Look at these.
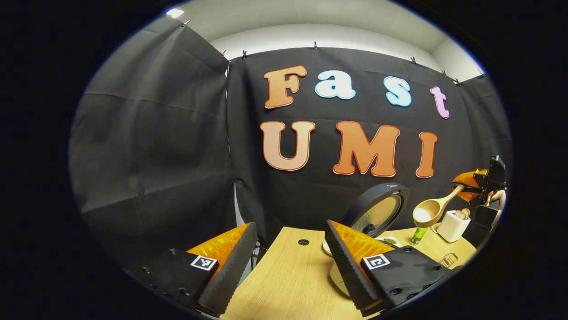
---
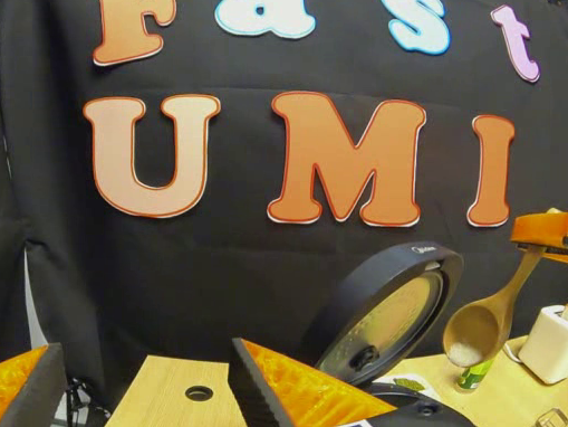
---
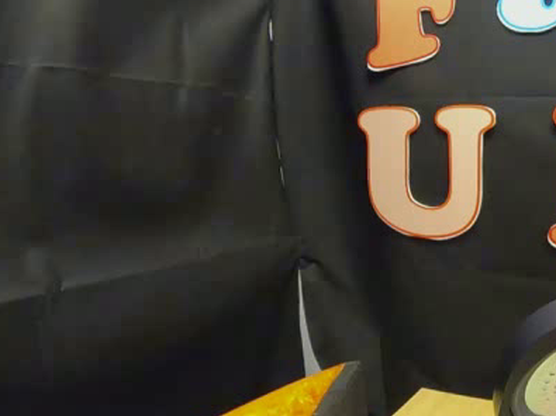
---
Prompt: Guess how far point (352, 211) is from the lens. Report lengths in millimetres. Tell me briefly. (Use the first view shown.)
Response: The scene depth at point (352, 211) is 306 millimeters.

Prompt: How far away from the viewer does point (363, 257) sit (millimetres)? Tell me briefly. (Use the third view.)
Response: The depth of point (363, 257) is 1098 millimeters.

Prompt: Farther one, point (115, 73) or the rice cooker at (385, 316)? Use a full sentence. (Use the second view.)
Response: Of the two, point (115, 73) and the rice cooker at (385, 316), the farther is point (115, 73).

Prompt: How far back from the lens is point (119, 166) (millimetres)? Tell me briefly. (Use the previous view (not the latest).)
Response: The z-distance from the camera to point (119, 166) is 752 millimeters.

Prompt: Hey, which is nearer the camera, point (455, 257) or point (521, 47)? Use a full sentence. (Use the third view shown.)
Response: Of point (455, 257) and point (521, 47), the one in front from the camera's view is point (521, 47).

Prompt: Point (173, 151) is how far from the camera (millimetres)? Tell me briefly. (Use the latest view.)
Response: The depth of point (173, 151) is 908 millimeters.

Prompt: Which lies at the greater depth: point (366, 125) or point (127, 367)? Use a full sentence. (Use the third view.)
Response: Comparing point (127, 367) and point (366, 125), the more distant object is point (366, 125).

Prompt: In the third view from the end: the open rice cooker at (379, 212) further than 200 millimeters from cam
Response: Yes.

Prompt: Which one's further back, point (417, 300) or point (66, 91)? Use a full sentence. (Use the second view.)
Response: Between point (66, 91) and point (417, 300), the one that lies farther from the camera is point (66, 91).

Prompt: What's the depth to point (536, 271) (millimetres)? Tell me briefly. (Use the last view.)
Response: The range from the camera to point (536, 271) is 736 millimeters.

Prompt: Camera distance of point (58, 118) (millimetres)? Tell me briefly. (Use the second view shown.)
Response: The range from the camera to point (58, 118) is 741 millimeters.

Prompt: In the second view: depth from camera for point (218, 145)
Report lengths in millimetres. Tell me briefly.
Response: The camera sees point (218, 145) at a depth of 747 millimeters.

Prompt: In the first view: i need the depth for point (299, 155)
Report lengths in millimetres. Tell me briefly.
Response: From the lens, point (299, 155) is about 812 millimeters away.

